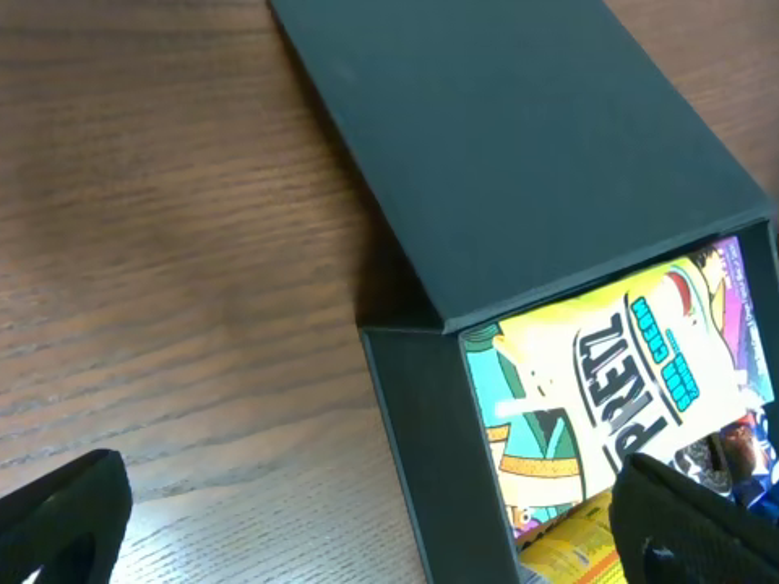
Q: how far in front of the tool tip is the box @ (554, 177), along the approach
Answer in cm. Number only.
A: 15.3
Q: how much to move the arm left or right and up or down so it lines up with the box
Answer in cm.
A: right 8.0 / up 1.7
